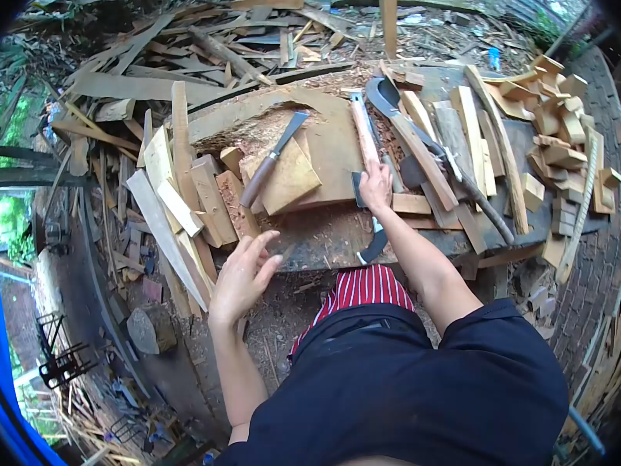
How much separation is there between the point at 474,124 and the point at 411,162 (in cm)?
27.0

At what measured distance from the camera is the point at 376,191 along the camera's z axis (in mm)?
494

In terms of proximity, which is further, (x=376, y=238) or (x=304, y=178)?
(x=376, y=238)

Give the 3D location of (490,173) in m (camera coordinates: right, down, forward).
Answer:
(0.565, -0.186, 0.575)

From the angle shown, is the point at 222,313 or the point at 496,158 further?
the point at 496,158

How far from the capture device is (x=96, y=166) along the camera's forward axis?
1.12 metres

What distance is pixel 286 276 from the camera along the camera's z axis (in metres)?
1.39

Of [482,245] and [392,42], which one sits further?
[392,42]

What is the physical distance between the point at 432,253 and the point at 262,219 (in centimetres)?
51.9

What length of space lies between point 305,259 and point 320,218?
13.2 centimetres

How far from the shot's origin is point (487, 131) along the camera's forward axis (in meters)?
0.57

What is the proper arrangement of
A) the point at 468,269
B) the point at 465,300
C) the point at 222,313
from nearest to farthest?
the point at 465,300 → the point at 222,313 → the point at 468,269

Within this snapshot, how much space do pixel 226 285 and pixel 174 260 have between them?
0.48 metres

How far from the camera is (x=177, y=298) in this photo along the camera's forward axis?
0.68 meters

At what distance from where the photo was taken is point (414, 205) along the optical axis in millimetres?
613

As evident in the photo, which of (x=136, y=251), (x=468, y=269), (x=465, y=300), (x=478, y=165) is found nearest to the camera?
(x=465, y=300)

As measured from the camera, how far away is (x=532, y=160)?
0.53 metres

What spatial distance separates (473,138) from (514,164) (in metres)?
0.17

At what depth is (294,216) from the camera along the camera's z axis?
71.5 cm

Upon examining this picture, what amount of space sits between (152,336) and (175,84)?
152.1 cm

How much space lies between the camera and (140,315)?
130.2 centimetres

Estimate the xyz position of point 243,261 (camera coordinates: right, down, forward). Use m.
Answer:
(-0.093, 0.039, 0.319)

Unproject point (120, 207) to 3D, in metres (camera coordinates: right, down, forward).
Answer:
(-1.386, -0.190, 1.328)
